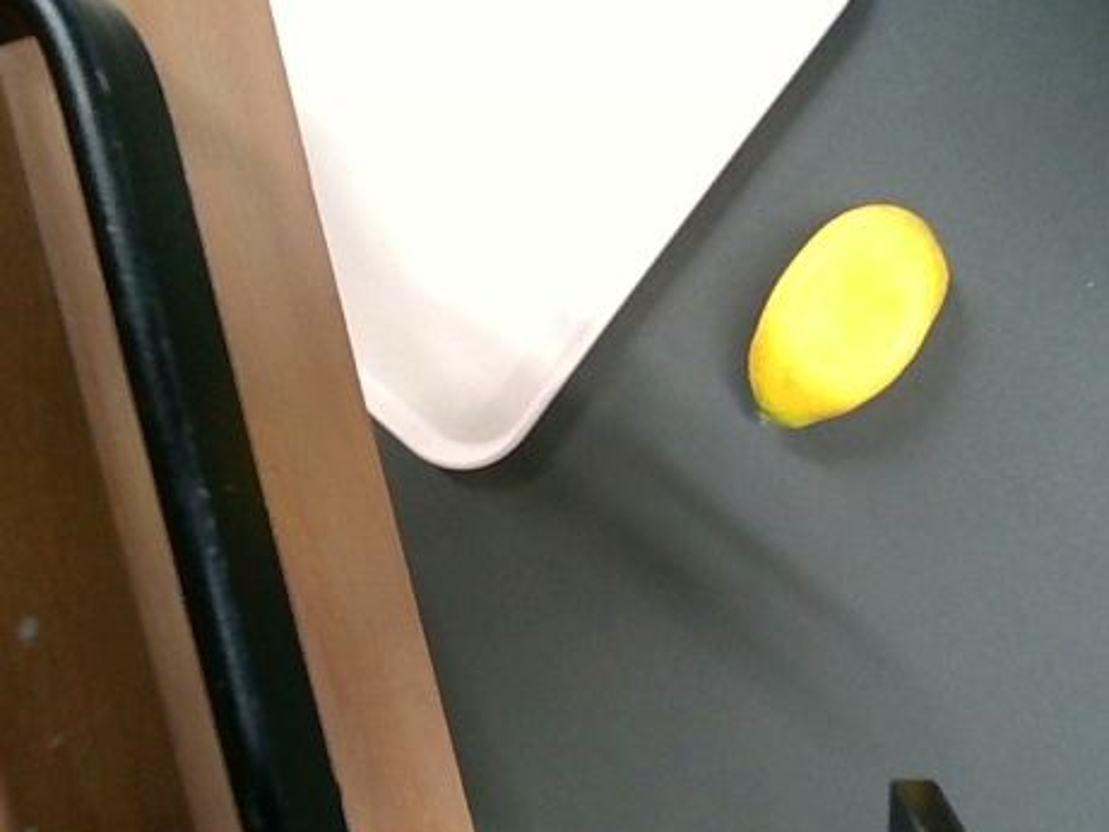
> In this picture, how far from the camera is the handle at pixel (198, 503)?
10.8 centimetres from the camera.
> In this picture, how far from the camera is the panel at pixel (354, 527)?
18.9 centimetres from the camera.
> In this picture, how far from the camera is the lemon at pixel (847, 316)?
31.5 centimetres from the camera.
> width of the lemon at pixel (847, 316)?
Approximately 5.5 centimetres.
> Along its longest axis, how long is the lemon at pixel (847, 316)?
I'd say 8.6 centimetres.
